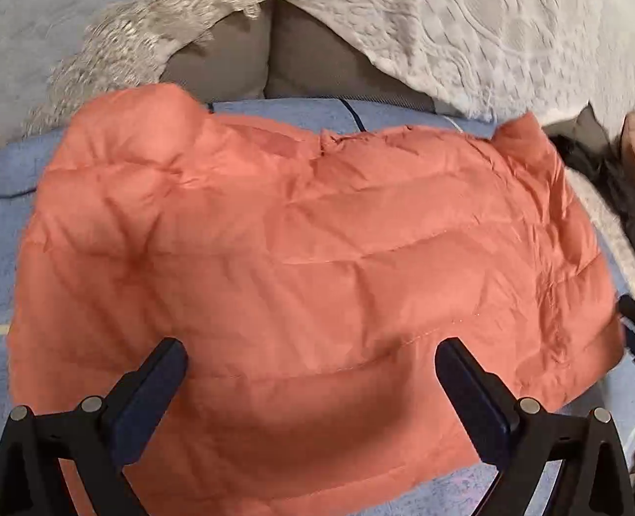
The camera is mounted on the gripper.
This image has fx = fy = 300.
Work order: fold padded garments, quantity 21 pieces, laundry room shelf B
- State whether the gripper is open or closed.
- The gripper is open, with its jaws wide apart.
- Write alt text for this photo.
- Two dark gripper jaws reach over a puffy orange quilted item spread on a blue surface.
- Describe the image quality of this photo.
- Slightly soft and grainy
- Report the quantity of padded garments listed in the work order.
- The work order lists 21 pieces.
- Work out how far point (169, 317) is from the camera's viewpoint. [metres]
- about 0.124 metres
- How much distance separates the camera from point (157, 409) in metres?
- about 0.080 metres
